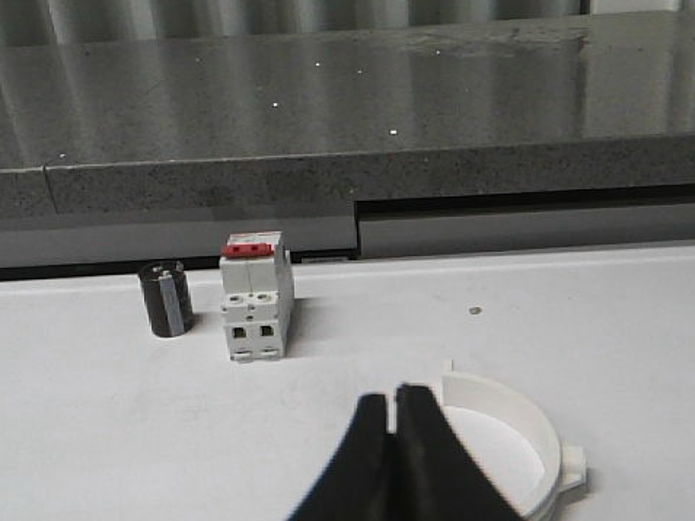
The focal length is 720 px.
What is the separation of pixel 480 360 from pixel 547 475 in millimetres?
125

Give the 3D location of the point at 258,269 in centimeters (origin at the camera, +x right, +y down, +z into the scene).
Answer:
(-5.7, 0.6, 46.4)

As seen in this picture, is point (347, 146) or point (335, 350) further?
point (347, 146)

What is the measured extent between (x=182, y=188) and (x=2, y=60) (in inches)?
23.08

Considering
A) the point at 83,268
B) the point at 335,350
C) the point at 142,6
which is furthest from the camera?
the point at 142,6

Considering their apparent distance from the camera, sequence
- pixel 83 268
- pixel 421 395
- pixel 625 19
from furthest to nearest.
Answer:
pixel 625 19 → pixel 83 268 → pixel 421 395

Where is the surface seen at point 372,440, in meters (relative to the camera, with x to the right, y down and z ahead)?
(0.003, 0.024, 0.095)

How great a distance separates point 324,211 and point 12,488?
0.284m

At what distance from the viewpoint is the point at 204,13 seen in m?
1.075

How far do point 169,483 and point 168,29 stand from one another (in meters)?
0.845

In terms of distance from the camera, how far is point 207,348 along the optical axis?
49.3 cm

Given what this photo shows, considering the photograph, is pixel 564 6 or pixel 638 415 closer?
pixel 638 415

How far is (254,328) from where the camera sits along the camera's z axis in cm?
46.3

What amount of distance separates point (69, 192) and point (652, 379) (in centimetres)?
44.0

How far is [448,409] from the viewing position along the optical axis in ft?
1.348

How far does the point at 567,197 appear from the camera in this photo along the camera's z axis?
0.571m

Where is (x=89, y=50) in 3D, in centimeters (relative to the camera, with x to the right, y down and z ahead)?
(-35.8, -29.3, 102.4)

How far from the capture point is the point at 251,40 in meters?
1.027

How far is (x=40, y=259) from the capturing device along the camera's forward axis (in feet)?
2.010

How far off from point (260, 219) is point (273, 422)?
0.672 feet

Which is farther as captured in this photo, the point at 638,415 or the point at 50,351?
the point at 50,351

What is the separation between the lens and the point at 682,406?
395 mm

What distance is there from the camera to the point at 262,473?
380mm
